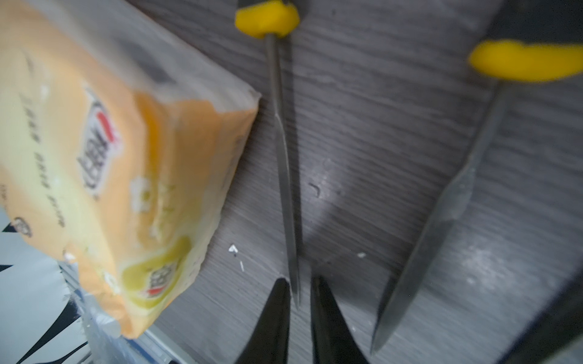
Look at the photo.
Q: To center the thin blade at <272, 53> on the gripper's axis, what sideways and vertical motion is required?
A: Move the gripper 0.7 centimetres left and 9.1 centimetres up.
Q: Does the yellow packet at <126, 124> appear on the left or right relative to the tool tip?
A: That's left.
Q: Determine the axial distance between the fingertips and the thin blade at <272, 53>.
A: Approximately 0.7 centimetres.
